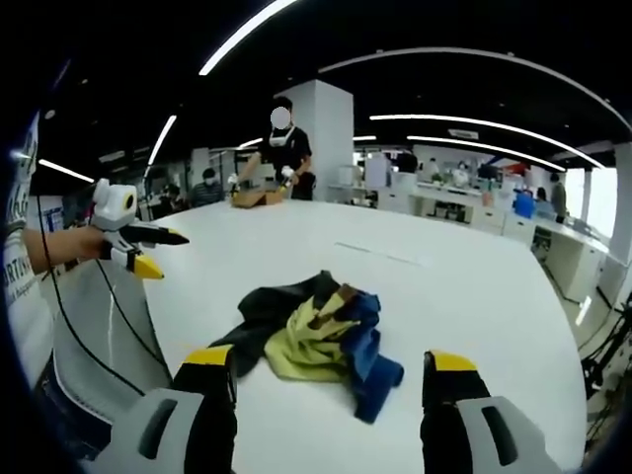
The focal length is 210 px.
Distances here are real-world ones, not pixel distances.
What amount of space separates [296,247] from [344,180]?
2.35 metres

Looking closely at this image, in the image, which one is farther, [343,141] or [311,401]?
[343,141]

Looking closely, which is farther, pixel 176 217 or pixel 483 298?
pixel 176 217

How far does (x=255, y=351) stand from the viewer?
26.3 cm

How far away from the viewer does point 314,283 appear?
35.6 cm

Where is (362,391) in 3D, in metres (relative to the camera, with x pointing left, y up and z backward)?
(-0.039, -0.148, -0.189)

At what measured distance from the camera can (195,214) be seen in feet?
4.23

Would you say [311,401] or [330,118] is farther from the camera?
[330,118]

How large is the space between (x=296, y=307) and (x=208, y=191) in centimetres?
284.0

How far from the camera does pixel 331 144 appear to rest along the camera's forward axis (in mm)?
2910

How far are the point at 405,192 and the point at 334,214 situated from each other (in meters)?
1.60

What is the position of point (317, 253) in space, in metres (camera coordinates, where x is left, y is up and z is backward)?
(0.026, 0.003, -0.610)

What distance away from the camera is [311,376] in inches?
9.20

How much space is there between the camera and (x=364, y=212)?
1.13m

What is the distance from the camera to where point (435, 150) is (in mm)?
5266

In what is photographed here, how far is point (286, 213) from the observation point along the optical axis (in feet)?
3.68

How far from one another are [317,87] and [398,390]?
3.44m
